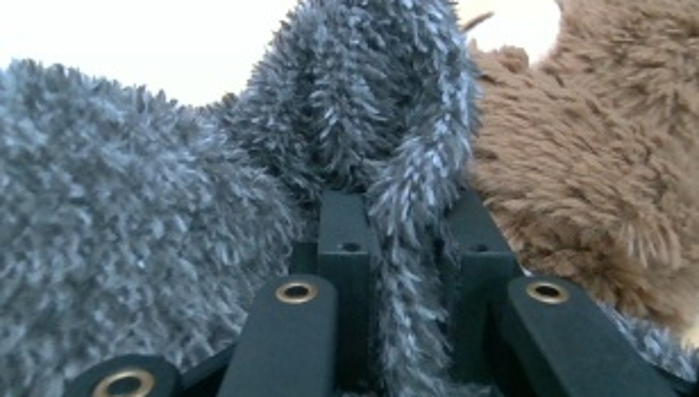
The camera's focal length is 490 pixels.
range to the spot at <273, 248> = 12.2 centimetres
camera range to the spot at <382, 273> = 9.1 centimetres
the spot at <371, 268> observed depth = 8.7 centimetres
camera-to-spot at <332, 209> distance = 10.0 centimetres
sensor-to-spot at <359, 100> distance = 11.0 centimetres
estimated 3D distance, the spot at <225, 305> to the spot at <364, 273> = 3.9 centimetres
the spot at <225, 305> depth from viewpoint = 10.7 centimetres
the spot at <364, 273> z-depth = 8.4 centimetres
